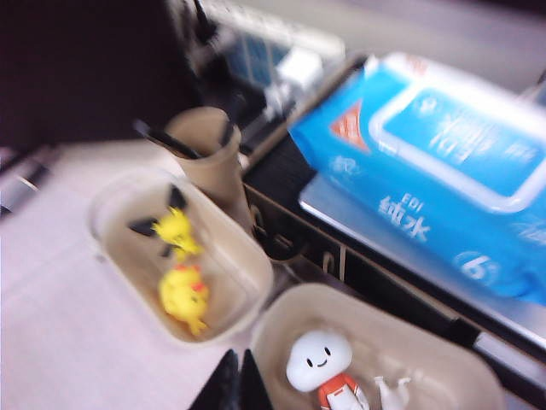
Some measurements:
Question: If the photo were rotated 180 degrees, which side of the white round-headed plush would the yellow duck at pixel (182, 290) be on, right or left? Return JSON.
Answer: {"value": "right"}

Question: Suppose a calibration error shifted a marker from the yellow duck to the white round-headed plush. In which direction is the shift, right or left? Return JSON.
Answer: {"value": "right"}

Question: Sorting by position in the frame with the highest in the image listed first, which of the white round-headed plush or the yellow duck comes first? Return JSON.
Answer: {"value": "the yellow duck"}

